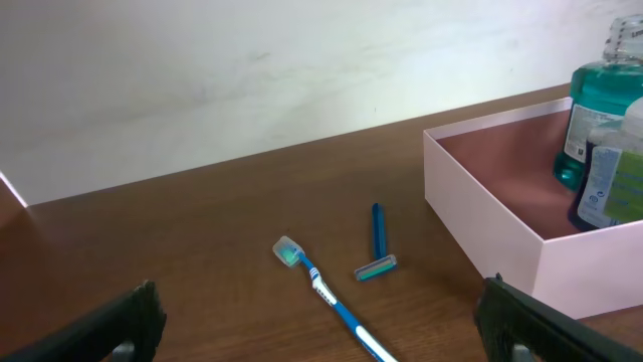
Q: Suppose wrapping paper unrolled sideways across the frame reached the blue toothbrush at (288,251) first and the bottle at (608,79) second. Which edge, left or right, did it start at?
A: left
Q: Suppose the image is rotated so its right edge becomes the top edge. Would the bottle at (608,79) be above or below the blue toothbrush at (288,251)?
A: above
